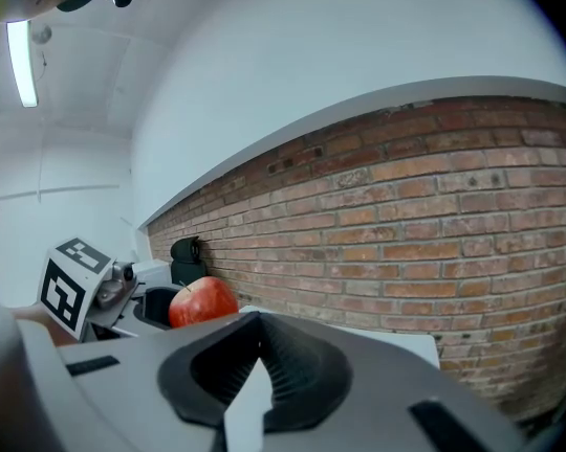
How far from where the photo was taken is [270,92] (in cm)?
41.1

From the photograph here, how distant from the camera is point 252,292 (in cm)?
72.4

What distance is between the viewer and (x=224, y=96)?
0.514 metres

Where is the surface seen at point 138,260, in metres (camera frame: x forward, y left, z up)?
(1.642, 1.965, -0.442)

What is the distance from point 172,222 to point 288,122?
4.195 ft

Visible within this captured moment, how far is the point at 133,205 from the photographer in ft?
5.452

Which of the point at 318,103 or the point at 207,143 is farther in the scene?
the point at 207,143

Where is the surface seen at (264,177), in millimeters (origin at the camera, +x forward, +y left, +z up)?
(626, 72, 198)

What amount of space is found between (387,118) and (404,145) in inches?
3.70

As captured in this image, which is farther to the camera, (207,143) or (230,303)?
(207,143)

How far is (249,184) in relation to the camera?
0.672m

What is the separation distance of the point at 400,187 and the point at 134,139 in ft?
9.254

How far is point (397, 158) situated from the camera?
15.08 inches

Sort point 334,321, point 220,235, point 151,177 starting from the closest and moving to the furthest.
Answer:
point 334,321 < point 220,235 < point 151,177

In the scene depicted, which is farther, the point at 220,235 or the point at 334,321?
the point at 220,235

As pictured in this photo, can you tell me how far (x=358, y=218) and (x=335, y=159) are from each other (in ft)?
0.640

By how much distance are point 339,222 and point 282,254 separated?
25.1 cm

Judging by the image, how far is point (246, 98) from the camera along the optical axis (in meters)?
0.460

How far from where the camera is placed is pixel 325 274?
52.6 centimetres

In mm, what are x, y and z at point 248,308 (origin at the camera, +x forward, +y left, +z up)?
(708, 164, -406)

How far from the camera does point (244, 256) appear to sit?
0.729 metres

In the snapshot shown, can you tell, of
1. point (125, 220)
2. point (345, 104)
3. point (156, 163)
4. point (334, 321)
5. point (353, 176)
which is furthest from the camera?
point (125, 220)

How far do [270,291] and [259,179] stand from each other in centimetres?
48.5
